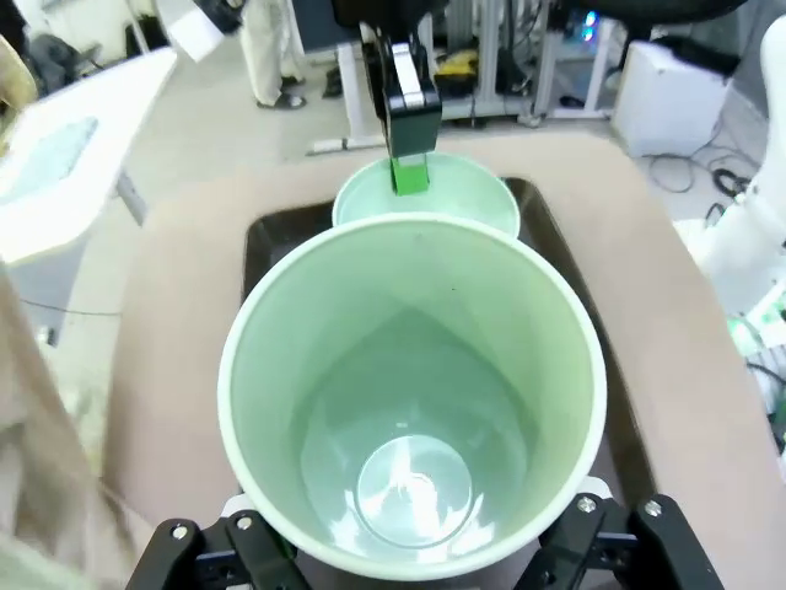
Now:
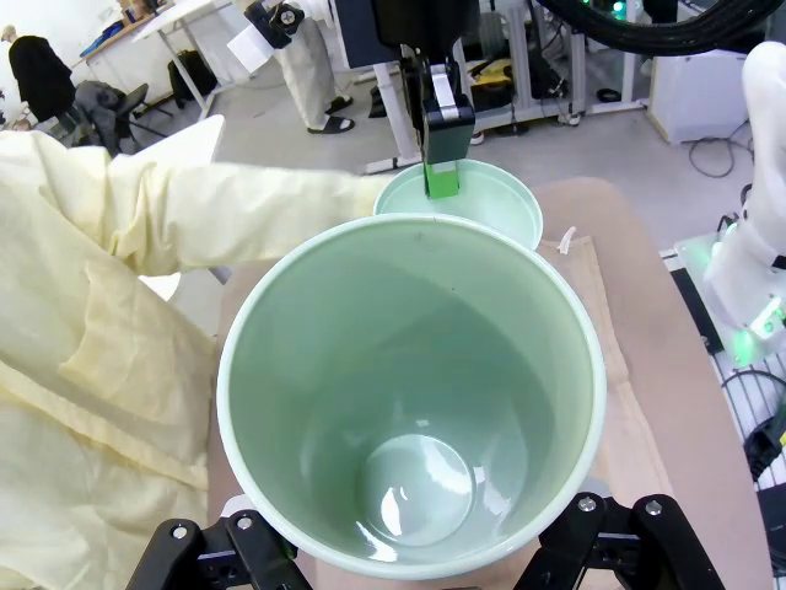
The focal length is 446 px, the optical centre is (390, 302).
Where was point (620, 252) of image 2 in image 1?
[627, 211]
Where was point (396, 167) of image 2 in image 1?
[345, 149]
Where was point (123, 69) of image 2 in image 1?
[79, 25]
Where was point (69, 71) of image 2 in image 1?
[23, 22]
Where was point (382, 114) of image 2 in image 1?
[336, 96]
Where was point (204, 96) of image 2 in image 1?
hidden
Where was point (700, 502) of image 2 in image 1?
[735, 496]
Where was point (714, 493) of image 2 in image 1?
[748, 486]
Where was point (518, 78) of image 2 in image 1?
[484, 70]
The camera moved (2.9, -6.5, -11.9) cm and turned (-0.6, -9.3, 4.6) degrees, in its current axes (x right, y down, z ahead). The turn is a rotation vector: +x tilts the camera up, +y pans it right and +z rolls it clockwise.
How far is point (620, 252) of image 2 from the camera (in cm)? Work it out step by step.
In image 1: (627, 211)
Lens distortion: too large to triangulate
Estimated depth ~ 50.6 cm
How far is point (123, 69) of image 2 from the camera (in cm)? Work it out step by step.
In image 1: (79, 25)
Lens distortion: too large to triangulate
Estimated depth ~ 275.5 cm
